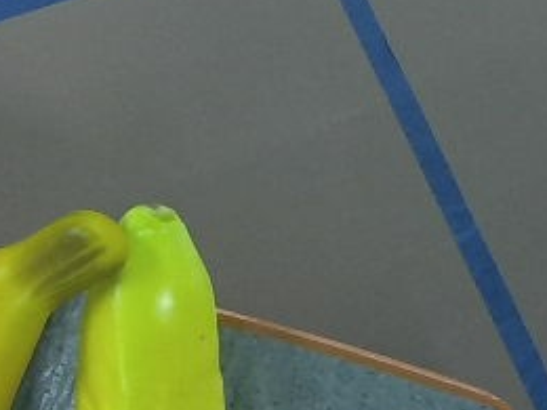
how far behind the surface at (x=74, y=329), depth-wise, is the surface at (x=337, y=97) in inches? 3.5
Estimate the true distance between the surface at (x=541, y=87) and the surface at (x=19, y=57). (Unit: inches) 7.6
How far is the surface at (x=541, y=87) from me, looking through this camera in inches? 14.6
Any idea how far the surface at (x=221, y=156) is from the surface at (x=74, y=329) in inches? 3.9
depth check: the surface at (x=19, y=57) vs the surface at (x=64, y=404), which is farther surface at (x=19, y=57)
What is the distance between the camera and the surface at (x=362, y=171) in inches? 13.9
